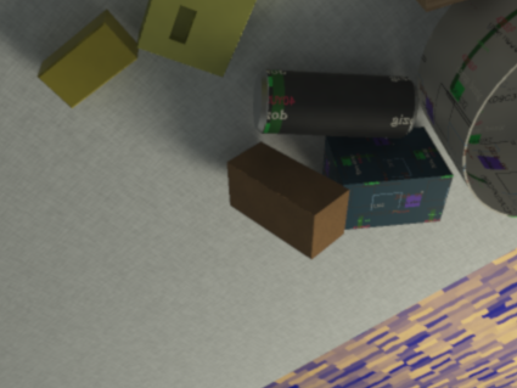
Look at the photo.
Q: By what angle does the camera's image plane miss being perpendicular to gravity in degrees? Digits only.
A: 40
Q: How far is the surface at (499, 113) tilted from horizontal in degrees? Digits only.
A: 0
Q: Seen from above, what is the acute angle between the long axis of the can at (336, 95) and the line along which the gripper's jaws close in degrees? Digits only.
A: 5
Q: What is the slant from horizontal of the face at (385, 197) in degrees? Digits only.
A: 0
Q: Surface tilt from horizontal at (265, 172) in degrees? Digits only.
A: 90
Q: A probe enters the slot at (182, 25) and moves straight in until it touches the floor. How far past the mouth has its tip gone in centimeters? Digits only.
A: 1
